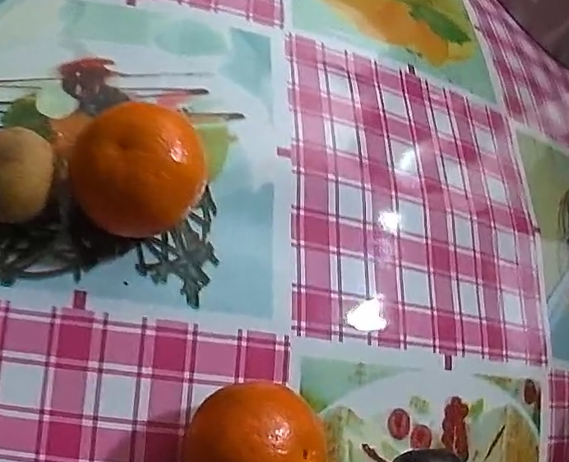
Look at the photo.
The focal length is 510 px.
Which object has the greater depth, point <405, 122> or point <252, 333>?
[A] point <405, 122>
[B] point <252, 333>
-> [A] point <405, 122>
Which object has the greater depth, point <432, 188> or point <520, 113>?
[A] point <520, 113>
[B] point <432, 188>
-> [A] point <520, 113>
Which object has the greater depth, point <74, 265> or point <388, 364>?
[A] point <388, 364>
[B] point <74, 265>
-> [A] point <388, 364>
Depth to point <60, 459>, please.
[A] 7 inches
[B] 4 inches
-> [B] 4 inches
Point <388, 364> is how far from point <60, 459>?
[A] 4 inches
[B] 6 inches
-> [A] 4 inches
